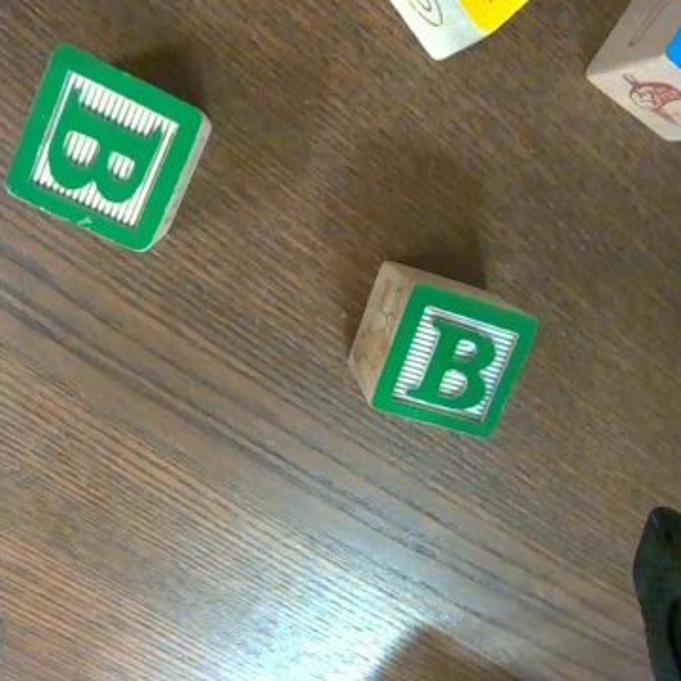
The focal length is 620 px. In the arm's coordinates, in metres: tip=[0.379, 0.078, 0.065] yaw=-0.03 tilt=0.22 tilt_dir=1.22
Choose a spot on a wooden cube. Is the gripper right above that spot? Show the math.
Wooden cube: pixel (449, 34)
Going straight down, the gripper lands at: (274, 400)
Gap right in the image ≈ 0.036 m
Gap up in the image ≈ 0.088 m
Image right, in the arm's axes = (cos(yaw), sin(yaw)) = (cos(-0.03), sin(-0.03)) = (1.000, -0.030)
Image up, in the arm's axes = (-sin(yaw), cos(yaw)) = (0.030, 1.000)
Move = gap right * image right + gap up * image up = 0.036 * (1.000, -0.030) + 0.088 * (0.030, 1.000) = (0.039, 0.087) m
Goal = tip + move = (0.379, 0.078) + (0.039, 0.087) = (0.418, 0.165) m
Distance to move = sqrt(0.039^2 + 0.087^2) = 0.095 m
Lined up (within 0.02 m)? 0.095 >= 0.02, so no
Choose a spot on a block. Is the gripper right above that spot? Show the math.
Block: pixel (112, 144)
Going straight down, the gripper lands at: (274, 400)
Gap right in the image ≈ -0.032 m
Gap up in the image ≈ 0.064 m
Image right, in the arm's axes = (cos(yaw), sin(yaw)) = (cos(-0.03), sin(-0.03)) = (1.000, -0.030)
Image up, in the arm's axes = (-sin(yaw), cos(yaw)) = (0.030, 1.000)
Move = gap right * image right + gap up * image up = -0.032 * (1.000, -0.030) + 0.064 * (0.030, 1.000) = (-0.030, 0.065) m
Goal = tip + move = (0.379, 0.078) + (-0.030, 0.065) = (0.349, 0.143) m
Distance to move = sqrt((-0.030)^2 + 0.065^2) = 0.072 m
Lined up (within 0.02 m)? 0.072 >= 0.02, so no
